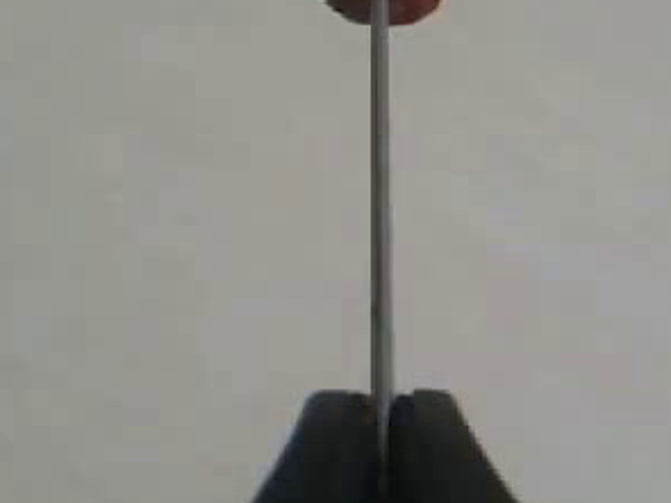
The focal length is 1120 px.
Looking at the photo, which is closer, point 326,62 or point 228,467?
point 228,467

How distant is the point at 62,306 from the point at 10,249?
0.79 inches

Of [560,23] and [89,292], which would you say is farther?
[560,23]

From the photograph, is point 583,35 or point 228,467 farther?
point 583,35

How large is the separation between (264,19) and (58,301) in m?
0.094

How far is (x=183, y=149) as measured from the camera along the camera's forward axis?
0.981ft

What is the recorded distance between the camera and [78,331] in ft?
0.948

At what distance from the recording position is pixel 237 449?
28.6 centimetres

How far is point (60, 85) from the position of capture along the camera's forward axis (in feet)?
0.985

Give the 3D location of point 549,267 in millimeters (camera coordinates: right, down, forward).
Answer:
(57, 4, 300)

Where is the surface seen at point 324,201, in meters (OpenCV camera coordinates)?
(-0.003, -0.013, 0.299)

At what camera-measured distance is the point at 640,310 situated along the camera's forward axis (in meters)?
0.300

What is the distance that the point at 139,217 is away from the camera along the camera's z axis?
0.968 ft

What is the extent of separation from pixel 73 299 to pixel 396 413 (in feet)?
0.634

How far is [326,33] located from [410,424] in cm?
21.5

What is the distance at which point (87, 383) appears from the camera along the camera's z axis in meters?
0.287

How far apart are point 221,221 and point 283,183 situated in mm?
19

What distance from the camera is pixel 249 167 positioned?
0.982 ft

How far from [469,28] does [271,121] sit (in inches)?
2.46

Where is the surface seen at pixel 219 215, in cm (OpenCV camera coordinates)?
(-3.1, -1.0, 29.7)

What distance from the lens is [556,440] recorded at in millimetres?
292
